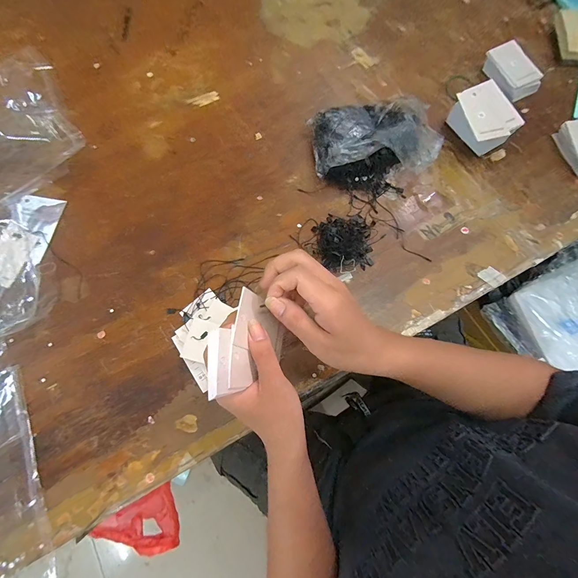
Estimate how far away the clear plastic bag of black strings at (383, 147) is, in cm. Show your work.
Edges: (310, 141), (443, 141)
Actual span ≈ 18.9 cm
Span in pixels = 443 - 310 = 133 px
Focal length ≈ 300 px
Distance = focal length * actual span / span in pixels = 300 * 18.9 / 133 = 42.6 cm
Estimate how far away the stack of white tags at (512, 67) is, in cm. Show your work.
Edges: (492, 48), (530, 95)
Actual span ≈ 9.9 cm
Span in pixels = sqrt((530 - 492)^2 + (95 - 48)^2) = 60 px
Distance = focal length * actual span / span in pixels = 300 * 9.9 / 60 = 49.5 cm
